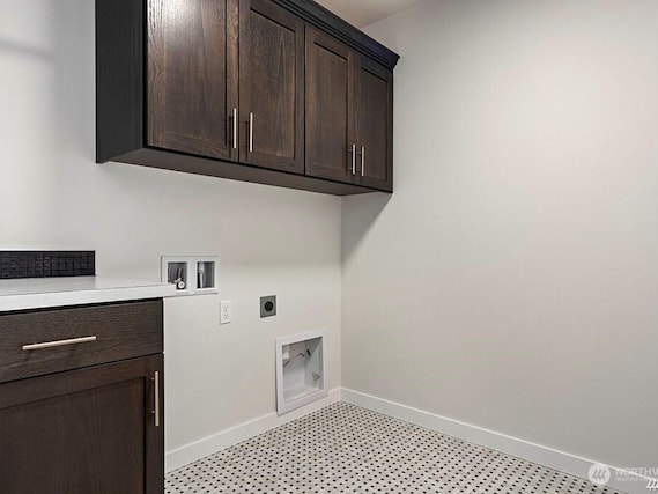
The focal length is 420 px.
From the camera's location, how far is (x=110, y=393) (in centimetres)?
118

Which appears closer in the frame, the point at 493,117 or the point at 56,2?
the point at 56,2

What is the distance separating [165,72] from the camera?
1478mm

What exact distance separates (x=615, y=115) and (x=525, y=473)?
164 centimetres

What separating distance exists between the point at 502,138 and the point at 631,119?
54 centimetres

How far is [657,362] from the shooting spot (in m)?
1.72

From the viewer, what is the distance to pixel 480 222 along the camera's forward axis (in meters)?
2.20

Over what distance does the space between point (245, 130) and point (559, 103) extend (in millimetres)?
1442

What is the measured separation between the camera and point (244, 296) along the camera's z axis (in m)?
2.24

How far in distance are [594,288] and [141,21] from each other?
2097 mm

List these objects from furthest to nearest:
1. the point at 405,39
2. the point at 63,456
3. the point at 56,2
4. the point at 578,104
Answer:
the point at 405,39, the point at 578,104, the point at 56,2, the point at 63,456

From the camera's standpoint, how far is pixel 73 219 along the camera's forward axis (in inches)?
64.4

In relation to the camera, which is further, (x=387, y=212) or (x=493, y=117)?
(x=387, y=212)

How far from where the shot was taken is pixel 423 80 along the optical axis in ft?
7.92

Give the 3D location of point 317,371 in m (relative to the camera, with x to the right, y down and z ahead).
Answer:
(-0.07, 0.80, 2.70)

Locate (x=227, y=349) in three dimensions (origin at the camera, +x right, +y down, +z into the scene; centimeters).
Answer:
(-52, 53, 215)

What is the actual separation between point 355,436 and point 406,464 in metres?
0.37

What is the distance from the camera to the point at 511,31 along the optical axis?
6.84 feet

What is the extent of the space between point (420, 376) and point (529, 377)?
2.00 feet

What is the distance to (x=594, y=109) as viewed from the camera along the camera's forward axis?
185 centimetres

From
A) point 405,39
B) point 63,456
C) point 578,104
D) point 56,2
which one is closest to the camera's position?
point 63,456

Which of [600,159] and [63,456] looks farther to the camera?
[600,159]

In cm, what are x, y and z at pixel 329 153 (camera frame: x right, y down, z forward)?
(0, -48, 213)
